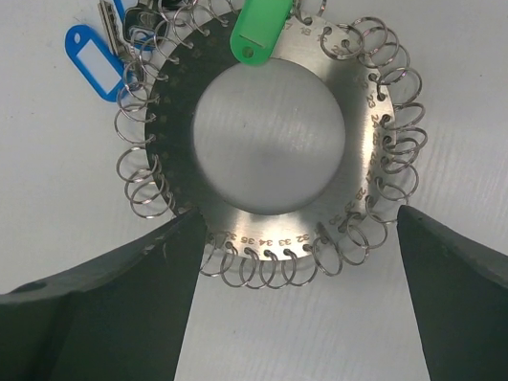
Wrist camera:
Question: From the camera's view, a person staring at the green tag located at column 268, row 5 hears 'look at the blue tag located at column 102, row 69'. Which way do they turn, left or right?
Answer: Left.

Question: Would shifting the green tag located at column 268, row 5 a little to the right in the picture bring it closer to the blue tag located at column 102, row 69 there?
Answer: No.

